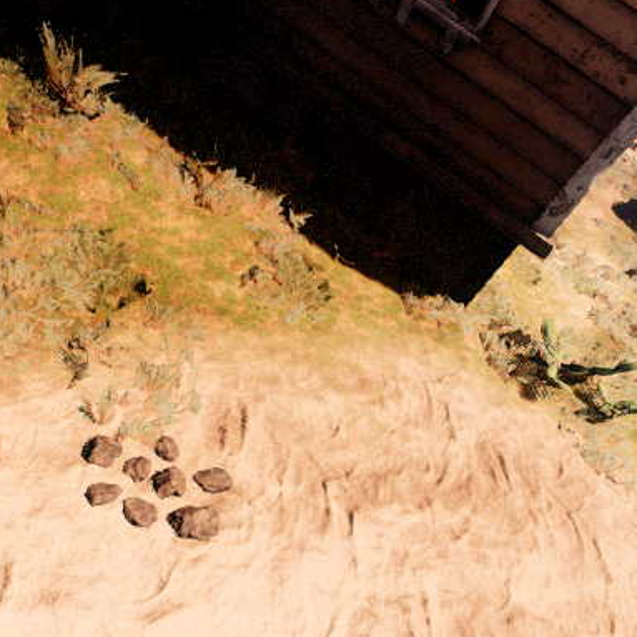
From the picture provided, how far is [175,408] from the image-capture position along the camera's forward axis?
2847 mm

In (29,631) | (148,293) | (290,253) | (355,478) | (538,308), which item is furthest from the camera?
(538,308)

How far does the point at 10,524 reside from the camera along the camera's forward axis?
217 centimetres

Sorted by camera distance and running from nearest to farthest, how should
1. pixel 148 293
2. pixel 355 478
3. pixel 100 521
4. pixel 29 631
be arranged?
pixel 29 631 < pixel 100 521 < pixel 355 478 < pixel 148 293

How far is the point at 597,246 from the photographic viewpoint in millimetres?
8586

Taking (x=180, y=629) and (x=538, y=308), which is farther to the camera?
(x=538, y=308)

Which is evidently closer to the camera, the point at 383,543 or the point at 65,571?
the point at 65,571

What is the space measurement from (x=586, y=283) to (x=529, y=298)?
4.68ft

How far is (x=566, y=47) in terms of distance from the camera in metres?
3.89

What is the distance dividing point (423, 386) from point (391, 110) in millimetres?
2299

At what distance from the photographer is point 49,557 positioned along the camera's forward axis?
213 cm

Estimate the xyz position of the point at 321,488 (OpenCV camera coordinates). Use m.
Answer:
(0.02, 0.98, 2.94)

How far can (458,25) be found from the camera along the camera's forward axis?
4.04 m

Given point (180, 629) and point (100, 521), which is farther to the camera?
point (100, 521)

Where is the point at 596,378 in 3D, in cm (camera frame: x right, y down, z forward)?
(281, 63, 526)

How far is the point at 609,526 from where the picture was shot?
12.5 ft

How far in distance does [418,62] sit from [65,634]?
4.35 m

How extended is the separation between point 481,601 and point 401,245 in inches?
123

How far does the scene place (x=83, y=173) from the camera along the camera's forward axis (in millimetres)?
3775

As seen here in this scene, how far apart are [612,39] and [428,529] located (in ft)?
11.4

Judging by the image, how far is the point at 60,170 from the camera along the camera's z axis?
3738 mm

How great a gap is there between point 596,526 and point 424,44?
3.84 metres

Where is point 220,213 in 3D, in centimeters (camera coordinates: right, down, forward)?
(-74, -77, 417)
